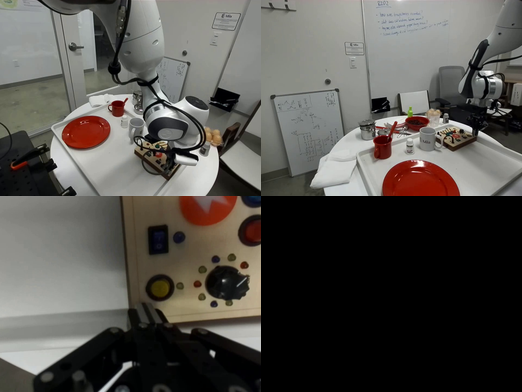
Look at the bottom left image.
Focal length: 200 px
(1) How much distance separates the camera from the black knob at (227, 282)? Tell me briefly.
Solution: The camera is separated from the black knob at (227, 282) by 15 centimeters.
